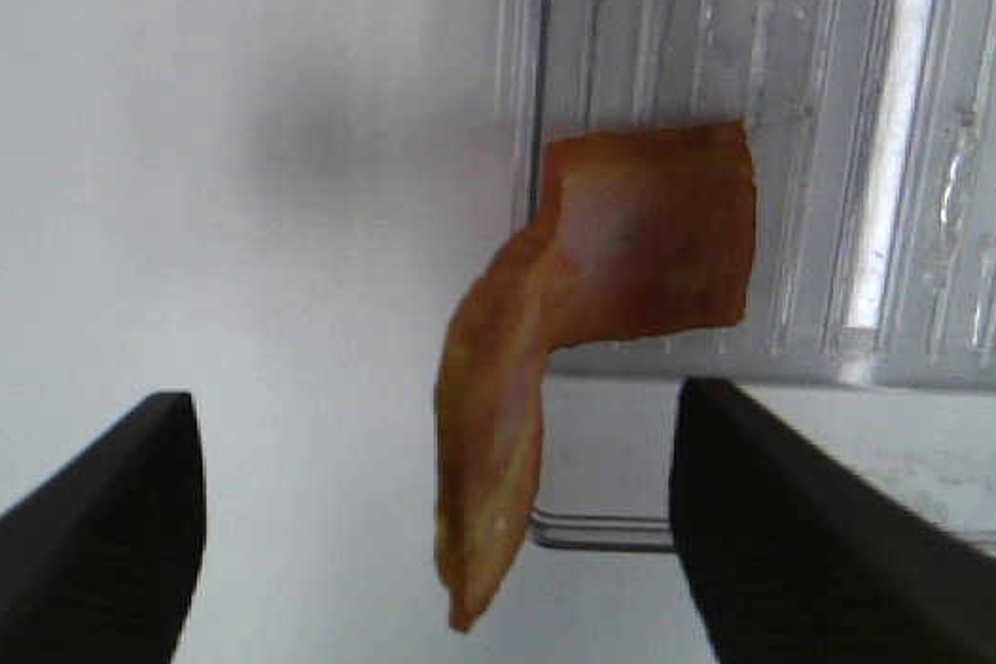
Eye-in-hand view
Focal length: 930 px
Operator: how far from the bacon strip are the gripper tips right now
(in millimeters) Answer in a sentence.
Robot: Distance is 81 millimetres.
